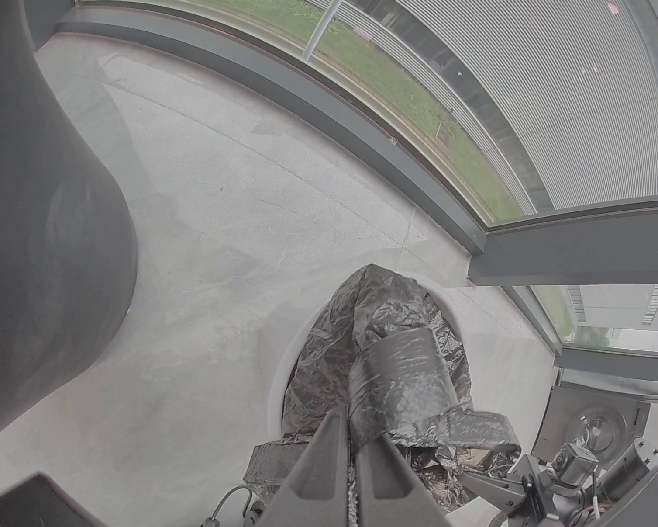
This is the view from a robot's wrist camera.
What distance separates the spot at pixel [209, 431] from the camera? Approximately 294 millimetres
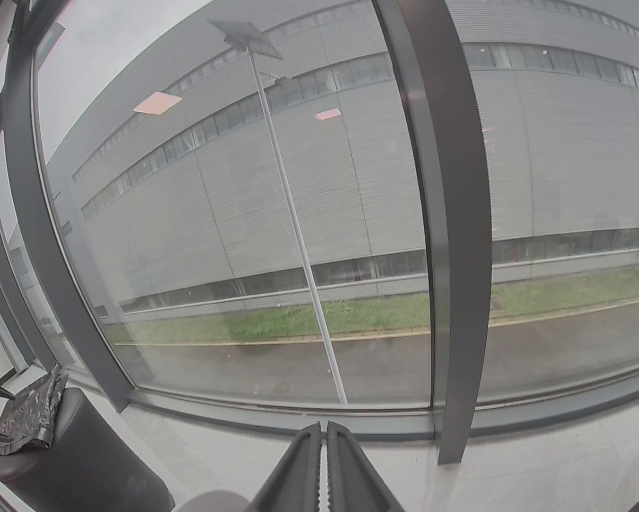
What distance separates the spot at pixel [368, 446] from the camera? Approximately 577 millimetres
